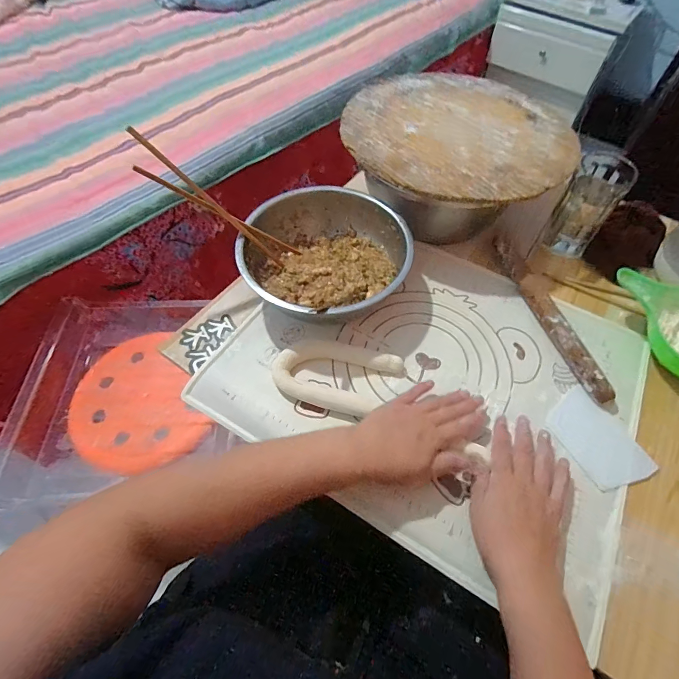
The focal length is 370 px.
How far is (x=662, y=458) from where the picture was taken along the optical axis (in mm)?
422

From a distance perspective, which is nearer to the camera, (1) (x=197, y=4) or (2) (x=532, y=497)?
(2) (x=532, y=497)

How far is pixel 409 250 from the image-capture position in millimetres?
485

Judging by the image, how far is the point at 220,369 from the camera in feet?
1.59

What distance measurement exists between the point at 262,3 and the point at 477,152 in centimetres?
115.8

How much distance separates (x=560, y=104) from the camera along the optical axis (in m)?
1.42

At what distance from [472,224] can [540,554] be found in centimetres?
47.1

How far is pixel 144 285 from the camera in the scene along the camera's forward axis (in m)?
0.84

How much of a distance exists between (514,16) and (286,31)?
3.002 feet

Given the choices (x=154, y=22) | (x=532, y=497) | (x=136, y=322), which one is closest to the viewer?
(x=532, y=497)

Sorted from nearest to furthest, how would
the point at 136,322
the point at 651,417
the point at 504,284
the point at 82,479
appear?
1. the point at 651,417
2. the point at 504,284
3. the point at 82,479
4. the point at 136,322

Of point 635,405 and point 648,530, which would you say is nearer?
point 648,530

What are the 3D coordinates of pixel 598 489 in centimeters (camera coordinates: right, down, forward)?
(28.8, 16.5, 40.0)

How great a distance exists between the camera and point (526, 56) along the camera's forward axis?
1.39 metres

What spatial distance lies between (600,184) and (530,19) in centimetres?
133.9

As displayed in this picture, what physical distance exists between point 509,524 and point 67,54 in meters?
1.47

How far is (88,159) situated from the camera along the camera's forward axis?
0.77 meters

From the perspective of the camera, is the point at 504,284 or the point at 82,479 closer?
the point at 504,284

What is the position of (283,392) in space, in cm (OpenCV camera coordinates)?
(-6.7, 6.4, 46.9)

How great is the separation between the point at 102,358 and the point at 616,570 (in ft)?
2.83

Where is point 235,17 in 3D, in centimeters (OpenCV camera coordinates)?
(-31.9, -100.4, 114.3)

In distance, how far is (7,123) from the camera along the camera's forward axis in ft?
2.71

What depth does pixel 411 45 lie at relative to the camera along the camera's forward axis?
1119mm
